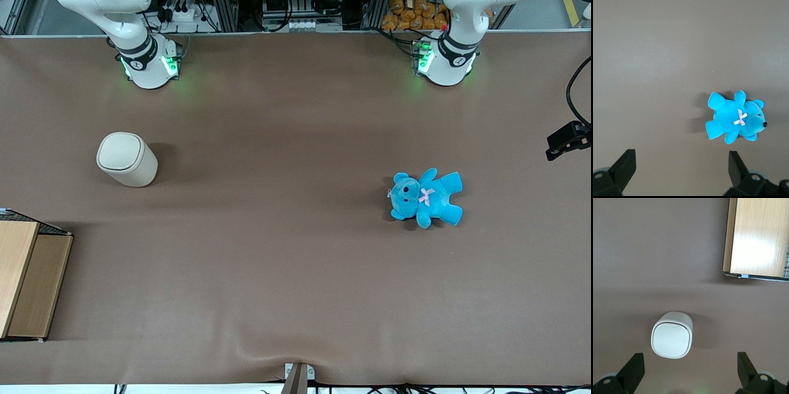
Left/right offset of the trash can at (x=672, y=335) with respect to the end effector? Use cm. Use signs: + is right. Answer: -8.9
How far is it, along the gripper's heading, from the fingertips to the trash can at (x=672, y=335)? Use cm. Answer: 34.3
